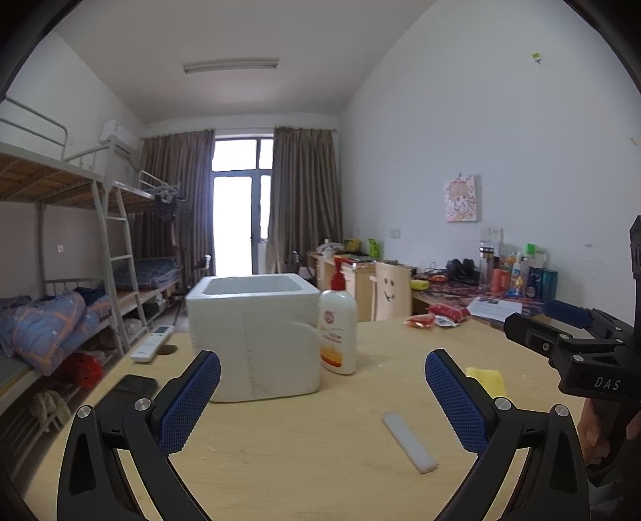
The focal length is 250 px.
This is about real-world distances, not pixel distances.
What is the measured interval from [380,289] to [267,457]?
46.13 inches

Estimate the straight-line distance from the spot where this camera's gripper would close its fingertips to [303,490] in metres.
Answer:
0.178

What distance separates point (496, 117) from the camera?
92.7cm

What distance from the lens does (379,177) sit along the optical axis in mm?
2490

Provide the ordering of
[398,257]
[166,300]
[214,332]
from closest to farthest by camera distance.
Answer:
[214,332]
[398,257]
[166,300]

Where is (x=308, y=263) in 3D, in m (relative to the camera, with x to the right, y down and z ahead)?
(-0.206, -0.237, 3.638)

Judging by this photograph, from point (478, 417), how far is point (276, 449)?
250 mm

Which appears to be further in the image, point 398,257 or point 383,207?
point 383,207

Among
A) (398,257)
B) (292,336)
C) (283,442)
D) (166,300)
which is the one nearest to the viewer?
(283,442)

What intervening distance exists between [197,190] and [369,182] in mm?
2520

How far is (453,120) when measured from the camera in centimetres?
127.9

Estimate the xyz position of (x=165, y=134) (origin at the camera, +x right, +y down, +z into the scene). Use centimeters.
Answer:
(-259.1, -238.9, 294.0)

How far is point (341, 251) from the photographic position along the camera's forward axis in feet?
9.795

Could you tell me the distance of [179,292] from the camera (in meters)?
2.686

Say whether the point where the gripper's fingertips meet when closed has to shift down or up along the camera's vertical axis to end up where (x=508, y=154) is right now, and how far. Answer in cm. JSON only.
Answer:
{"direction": "up", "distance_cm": 71.5}

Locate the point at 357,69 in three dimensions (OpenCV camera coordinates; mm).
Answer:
(448, -2659, 2267)

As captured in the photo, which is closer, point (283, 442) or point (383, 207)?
point (283, 442)

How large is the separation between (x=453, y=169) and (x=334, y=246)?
1.883 meters

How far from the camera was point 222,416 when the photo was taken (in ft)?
0.923

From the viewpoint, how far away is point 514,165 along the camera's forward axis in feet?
3.002

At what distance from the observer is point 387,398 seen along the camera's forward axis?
33.1 cm

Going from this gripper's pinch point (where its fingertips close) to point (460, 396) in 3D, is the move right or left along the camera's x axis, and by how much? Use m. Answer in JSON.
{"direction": "right", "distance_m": 0.053}

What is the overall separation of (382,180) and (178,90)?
10.149ft

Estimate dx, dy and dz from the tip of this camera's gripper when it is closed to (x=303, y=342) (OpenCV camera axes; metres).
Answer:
(-0.025, 0.052, 0.200)

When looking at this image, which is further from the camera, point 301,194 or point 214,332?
point 301,194

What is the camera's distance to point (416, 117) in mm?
1678

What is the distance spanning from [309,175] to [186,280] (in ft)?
8.199
